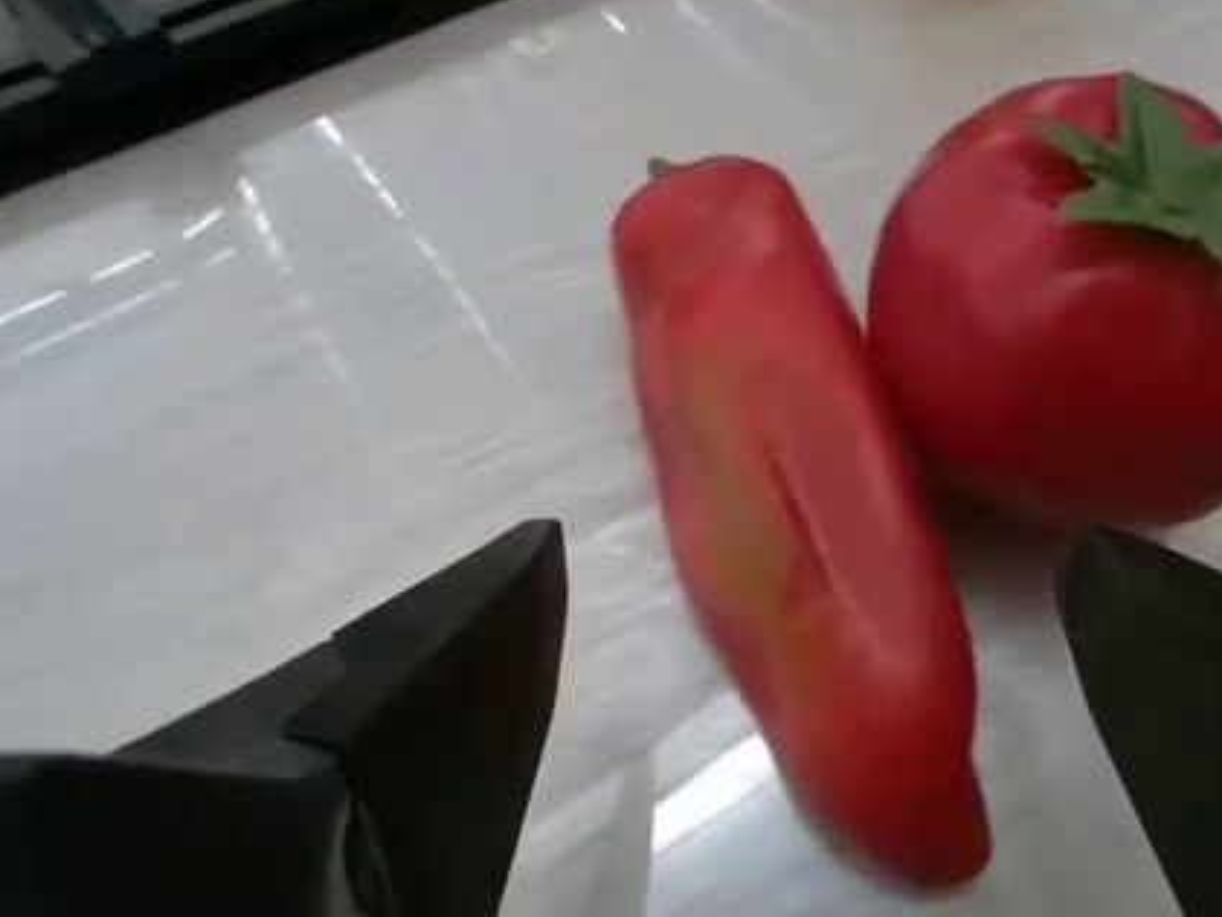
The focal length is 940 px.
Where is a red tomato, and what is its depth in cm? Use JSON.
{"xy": [1110, 294], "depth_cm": 12.2}
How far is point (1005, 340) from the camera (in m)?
0.128
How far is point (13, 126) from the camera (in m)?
0.210
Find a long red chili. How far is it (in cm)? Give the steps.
Pixel: (790, 512)
Opposite edges: (677, 574), (918, 488)
Size in pixels = sqrt((918 - 677)^2 + (574 - 488)^2) = 256 px
True size: about 4.1 cm
Depth = focal length * true size / size in pixels = 940 * 4.1 / 256 = 15.1 cm
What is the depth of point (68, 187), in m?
0.220
